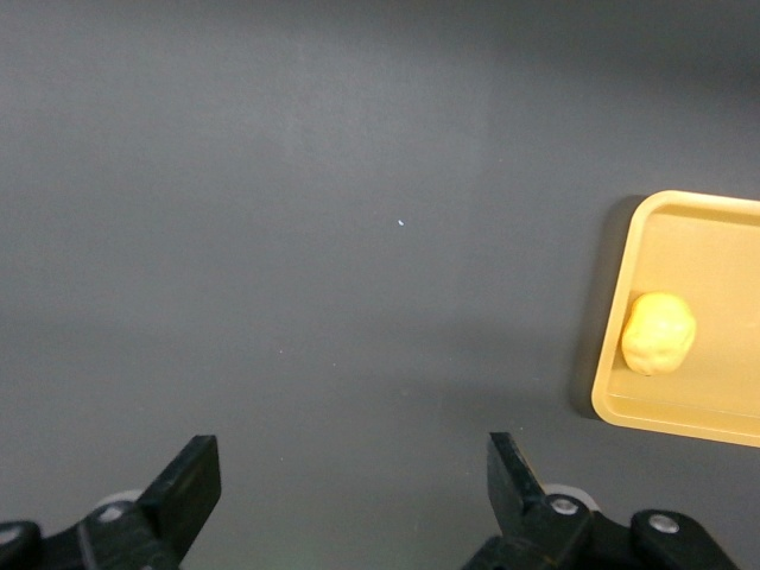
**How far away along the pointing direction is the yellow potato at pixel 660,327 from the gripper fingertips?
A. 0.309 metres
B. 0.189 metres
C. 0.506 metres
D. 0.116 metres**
A

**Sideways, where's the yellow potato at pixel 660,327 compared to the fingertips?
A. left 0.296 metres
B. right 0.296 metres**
B

